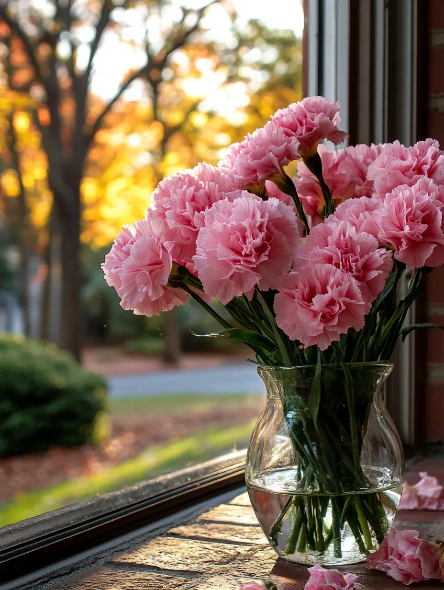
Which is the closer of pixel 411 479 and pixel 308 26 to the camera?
pixel 411 479

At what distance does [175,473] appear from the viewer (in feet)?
3.61

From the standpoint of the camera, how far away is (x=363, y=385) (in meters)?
0.71

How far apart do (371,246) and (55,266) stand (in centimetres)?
424

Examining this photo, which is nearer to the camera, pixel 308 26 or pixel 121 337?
pixel 308 26

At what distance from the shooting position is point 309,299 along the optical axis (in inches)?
24.0

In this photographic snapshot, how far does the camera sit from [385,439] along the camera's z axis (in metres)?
0.75

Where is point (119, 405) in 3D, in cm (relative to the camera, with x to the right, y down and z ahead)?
(-97, 104, 621)

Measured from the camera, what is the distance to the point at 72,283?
3889mm

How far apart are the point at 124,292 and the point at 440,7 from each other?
111cm

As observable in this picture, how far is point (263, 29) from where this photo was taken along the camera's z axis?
17.1ft

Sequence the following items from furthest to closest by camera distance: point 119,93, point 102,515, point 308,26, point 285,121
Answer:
1. point 119,93
2. point 308,26
3. point 102,515
4. point 285,121

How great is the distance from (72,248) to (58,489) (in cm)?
153

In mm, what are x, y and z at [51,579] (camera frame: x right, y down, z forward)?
(-188, 312, 726)

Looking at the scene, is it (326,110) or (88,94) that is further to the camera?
(88,94)

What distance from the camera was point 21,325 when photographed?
4965 mm

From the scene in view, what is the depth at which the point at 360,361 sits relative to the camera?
2.41 ft

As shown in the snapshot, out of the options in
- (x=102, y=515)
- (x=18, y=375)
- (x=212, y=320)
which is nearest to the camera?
(x=102, y=515)

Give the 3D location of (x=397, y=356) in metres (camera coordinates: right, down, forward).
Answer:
(0.37, 0.13, 1.38)

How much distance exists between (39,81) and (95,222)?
3.29ft

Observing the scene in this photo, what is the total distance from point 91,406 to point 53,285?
96cm

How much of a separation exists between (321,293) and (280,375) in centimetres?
14

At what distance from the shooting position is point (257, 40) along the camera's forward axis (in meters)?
5.37
